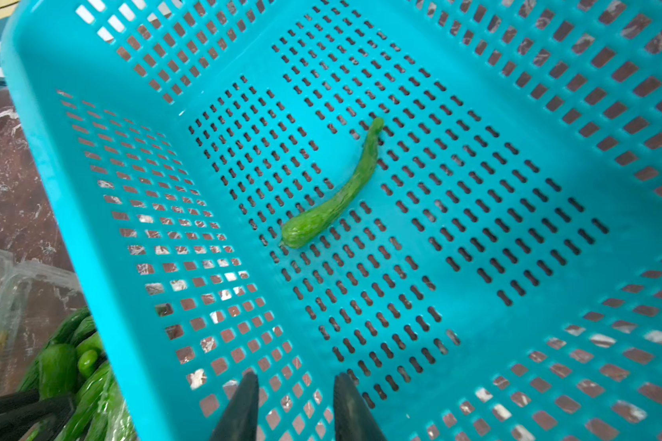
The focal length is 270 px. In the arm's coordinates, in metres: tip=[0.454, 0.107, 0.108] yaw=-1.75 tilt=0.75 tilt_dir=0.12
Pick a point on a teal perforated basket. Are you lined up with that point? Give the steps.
Teal perforated basket: pixel (55, 165)
Going straight down, the gripper lands at: (331, 348)
Error right in the picture: about -0.103 m
Error up in the picture: about 0.083 m
Picture right, in the arm's axes = (cos(yaw), sin(yaw)) = (cos(-1.75), sin(-1.75)) = (-0.178, -0.984)
Picture up, in the arm's axes = (-sin(yaw), cos(yaw)) = (0.984, -0.178)
Move = error right * picture right + error up * picture up = -0.103 * (-0.178, -0.984) + 0.083 * (0.984, -0.178) = (0.100, 0.087) m
Target = tip + move = (0.454, 0.107) + (0.100, 0.087) = (0.554, 0.194) m
Distance to move = sqrt(0.100^2 + 0.087^2) = 0.133 m
Lined up (within 0.02 m)? 0.133 >= 0.02, so no
